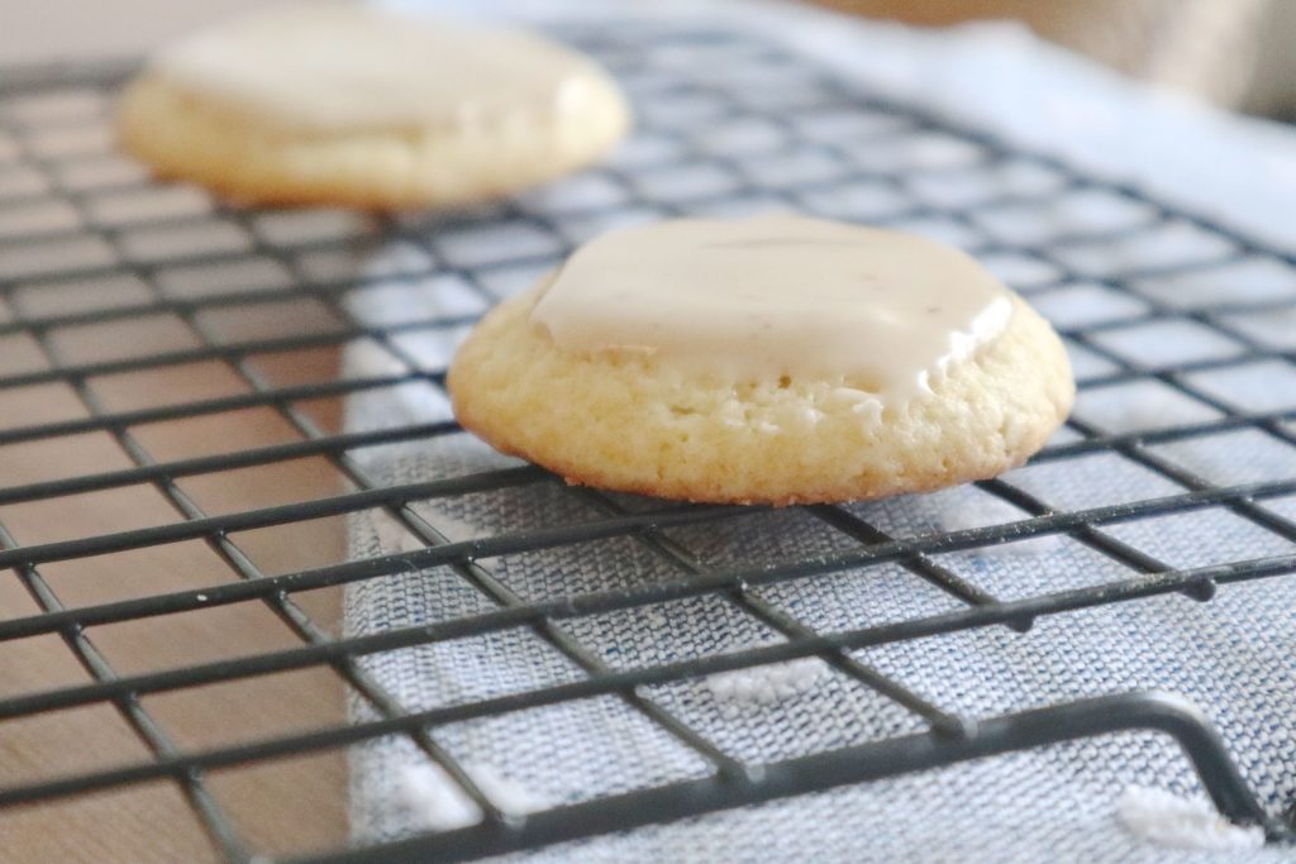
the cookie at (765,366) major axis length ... 3 in
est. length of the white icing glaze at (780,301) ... 2 in
